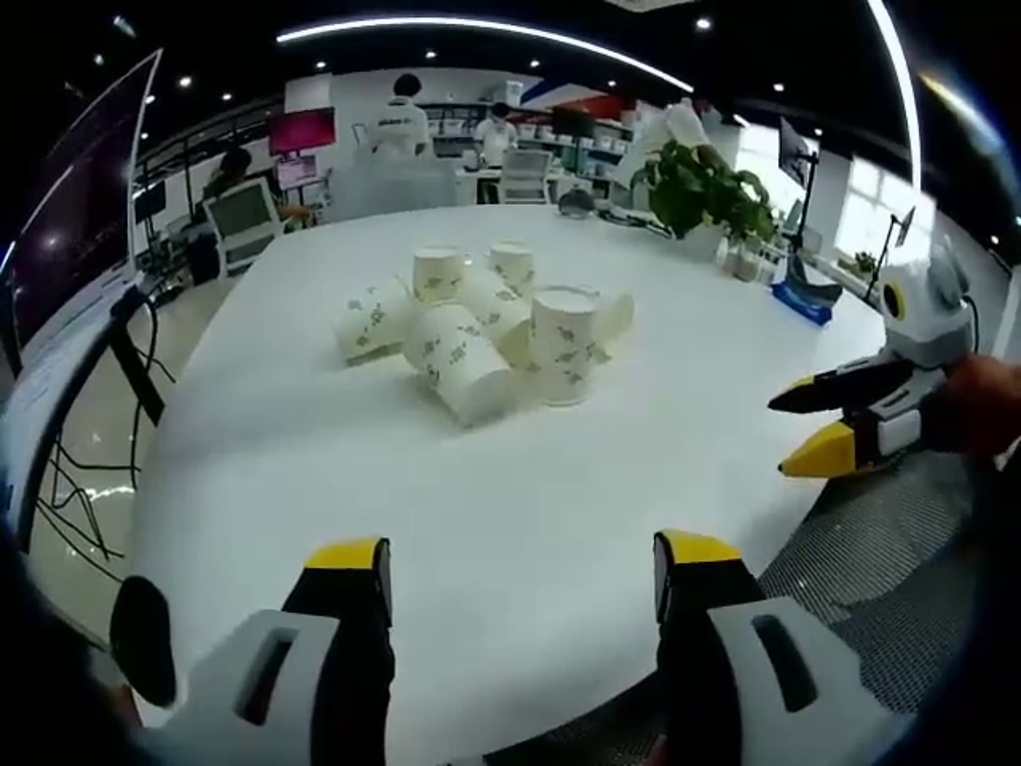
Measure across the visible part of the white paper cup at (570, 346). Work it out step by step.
Actual size ≈ 5.3 cm
Endpoints: (530, 346), (595, 346)
Size in pixels = 595 - 530 = 65 px
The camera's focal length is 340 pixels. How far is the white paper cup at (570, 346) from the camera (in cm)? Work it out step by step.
Distance from the camera = focal length * actual size / size in pixels = 340 * 5.3 / 65 = 27.7 cm
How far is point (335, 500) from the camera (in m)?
0.20
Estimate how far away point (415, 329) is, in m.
0.26
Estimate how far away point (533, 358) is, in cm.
27.9
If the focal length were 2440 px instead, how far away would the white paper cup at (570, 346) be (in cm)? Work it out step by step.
Distance from the camera = focal length * actual size / size in pixels = 2440 * 5.3 / 65 = 199.0 cm
